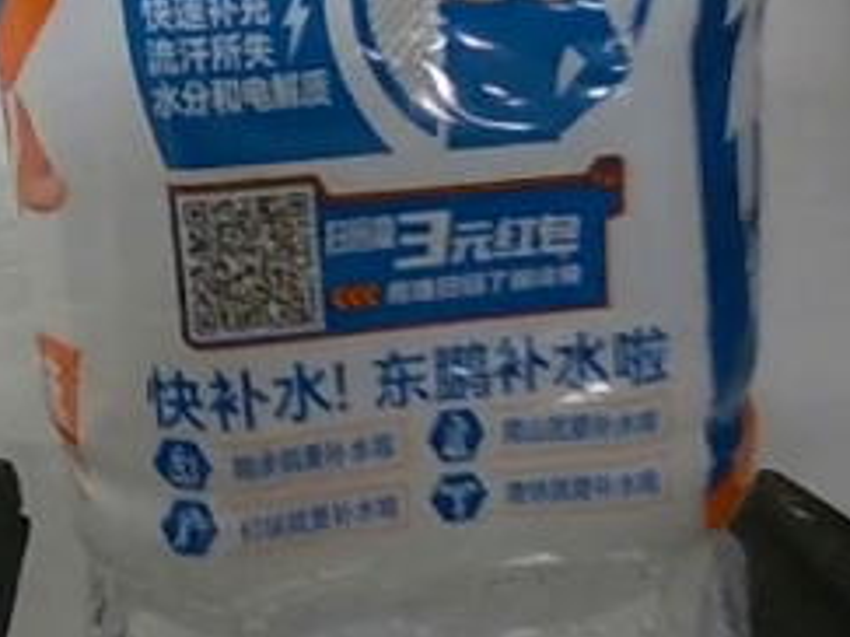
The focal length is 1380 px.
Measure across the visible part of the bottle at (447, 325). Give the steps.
Real span ≈ 5.5 cm
Edge pixels: (43, 325), (753, 325)
Apparent span = 753 − 43 = 710 px
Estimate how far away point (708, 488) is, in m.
0.112
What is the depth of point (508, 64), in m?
0.096
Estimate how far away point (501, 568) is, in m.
0.111
